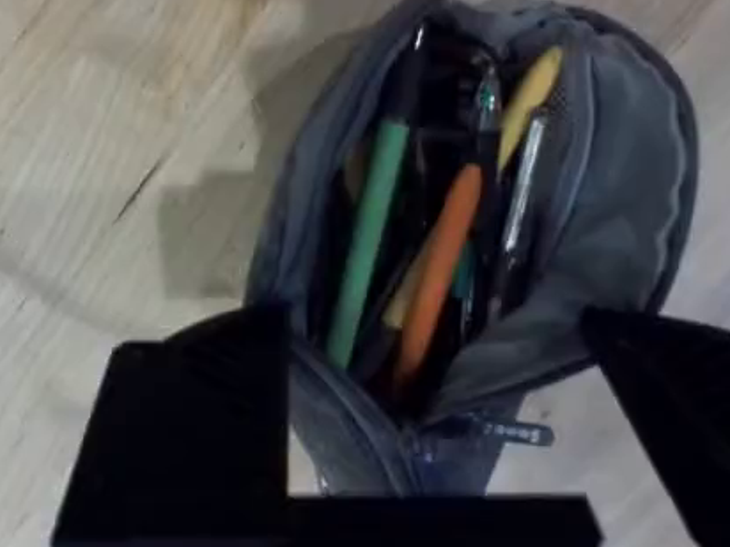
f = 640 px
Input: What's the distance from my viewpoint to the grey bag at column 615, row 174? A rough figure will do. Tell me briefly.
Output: Somewhere near 0.22 m.
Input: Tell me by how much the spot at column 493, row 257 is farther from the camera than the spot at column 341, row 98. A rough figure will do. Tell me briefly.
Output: Around 0.04 m, I think.
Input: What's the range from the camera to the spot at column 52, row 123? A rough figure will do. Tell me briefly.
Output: Looks like 0.24 m.
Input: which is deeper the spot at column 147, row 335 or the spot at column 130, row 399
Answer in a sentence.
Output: The farther one is the spot at column 147, row 335.
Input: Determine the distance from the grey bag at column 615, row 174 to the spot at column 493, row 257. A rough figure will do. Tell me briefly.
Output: About 0.05 m, straight-line.
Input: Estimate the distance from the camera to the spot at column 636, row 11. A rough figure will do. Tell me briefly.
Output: Roughly 0.26 m from the viewpoint.
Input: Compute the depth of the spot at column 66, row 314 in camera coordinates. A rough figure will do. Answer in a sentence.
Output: The spot at column 66, row 314 sits about 0.26 m away.
